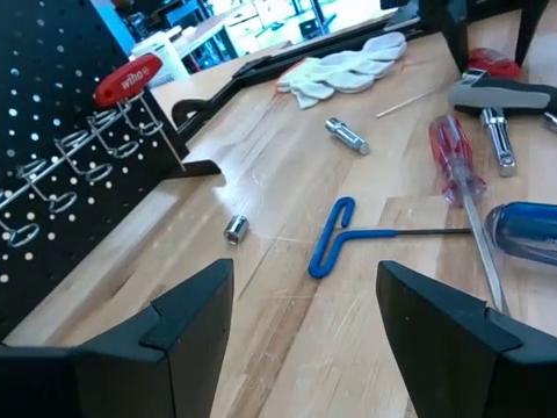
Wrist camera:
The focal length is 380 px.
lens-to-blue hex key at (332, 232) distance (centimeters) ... 27.7
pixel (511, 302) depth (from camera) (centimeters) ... 18.3
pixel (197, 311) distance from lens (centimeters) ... 7.3
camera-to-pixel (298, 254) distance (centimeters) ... 27.5
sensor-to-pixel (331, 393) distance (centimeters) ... 18.5
